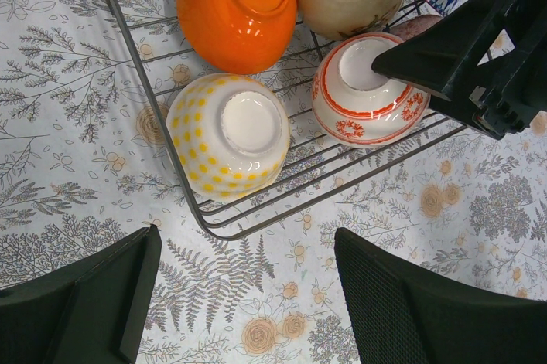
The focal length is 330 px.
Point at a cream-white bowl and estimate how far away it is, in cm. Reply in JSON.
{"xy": [370, 107], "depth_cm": 28.7}
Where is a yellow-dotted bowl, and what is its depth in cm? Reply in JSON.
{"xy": [227, 120], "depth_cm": 26.0}
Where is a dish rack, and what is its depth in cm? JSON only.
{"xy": [317, 168], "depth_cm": 38.0}
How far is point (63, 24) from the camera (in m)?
0.287
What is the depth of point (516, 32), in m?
0.214
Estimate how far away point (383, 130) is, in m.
0.299
